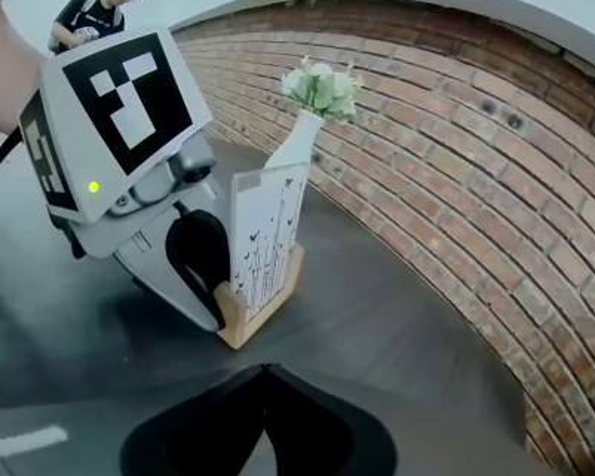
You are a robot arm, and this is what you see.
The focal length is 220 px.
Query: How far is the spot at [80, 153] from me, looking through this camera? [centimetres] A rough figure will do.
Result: about 8 centimetres
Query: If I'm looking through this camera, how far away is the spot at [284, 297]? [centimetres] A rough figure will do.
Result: about 25 centimetres
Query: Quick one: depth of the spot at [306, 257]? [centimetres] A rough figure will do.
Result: about 38 centimetres
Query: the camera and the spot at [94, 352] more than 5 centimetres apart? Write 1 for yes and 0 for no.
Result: 1
